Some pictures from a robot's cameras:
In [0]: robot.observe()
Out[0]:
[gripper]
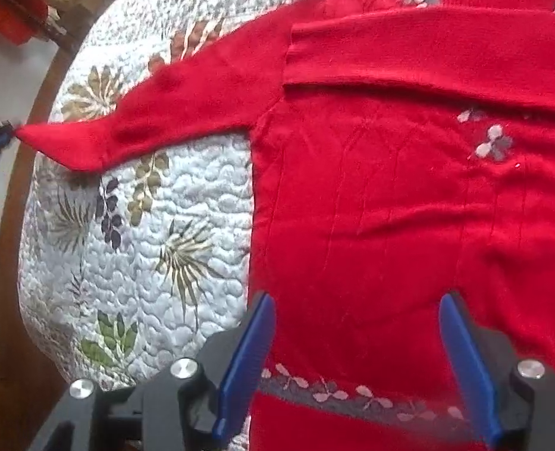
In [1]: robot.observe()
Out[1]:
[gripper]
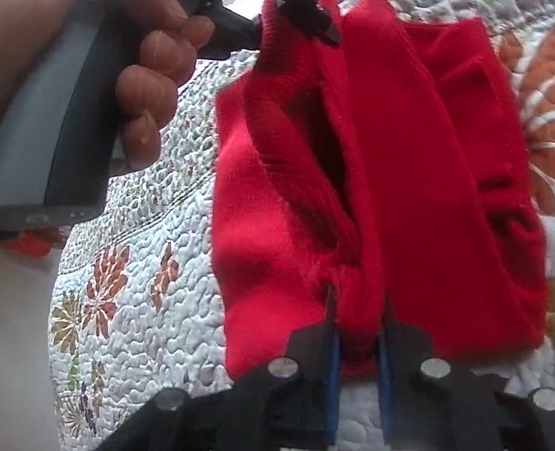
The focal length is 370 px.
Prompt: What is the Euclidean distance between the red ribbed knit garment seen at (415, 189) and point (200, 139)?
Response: 0.29 meters.

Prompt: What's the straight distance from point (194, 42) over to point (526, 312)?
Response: 0.20 meters.

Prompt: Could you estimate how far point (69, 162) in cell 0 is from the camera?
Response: 0.47 meters.

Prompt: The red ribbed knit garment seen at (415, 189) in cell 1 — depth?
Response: 0.19 meters.

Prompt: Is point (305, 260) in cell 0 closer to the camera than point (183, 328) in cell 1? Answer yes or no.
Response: Yes.

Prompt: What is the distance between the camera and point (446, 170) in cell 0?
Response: 0.26 meters.

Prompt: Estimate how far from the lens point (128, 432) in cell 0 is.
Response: 0.07 meters.

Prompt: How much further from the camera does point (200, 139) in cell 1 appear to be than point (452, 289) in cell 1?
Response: 0.24 meters.

